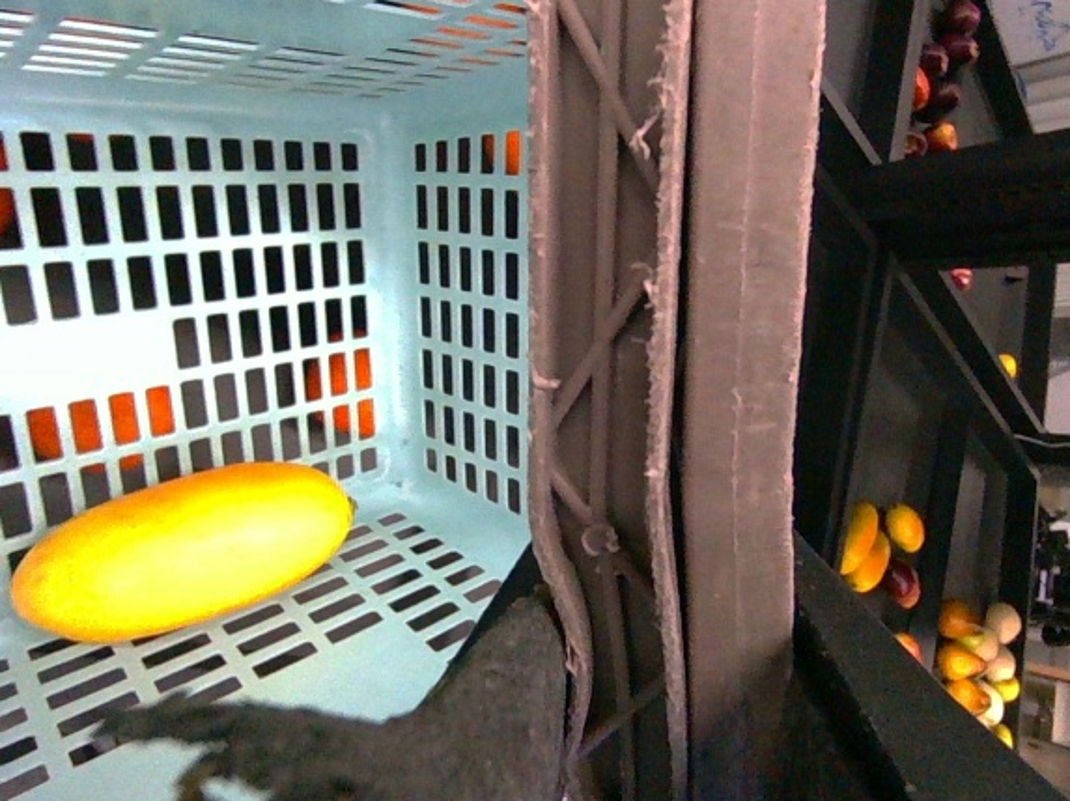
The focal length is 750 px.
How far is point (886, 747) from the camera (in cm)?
6.1
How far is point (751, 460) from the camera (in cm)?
7.3
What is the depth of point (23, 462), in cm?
28.9
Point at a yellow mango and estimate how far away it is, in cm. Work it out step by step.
Location: (178, 551)
Edge pixels: (160, 483), (205, 620)
Span in pixels = √((205 − 160)² + (620 − 483)²) = 144 px
Real span ≈ 5.7 cm
Depth = focal length × real span / span in pixels = 750 × 5.7 / 144 = 29.7 cm
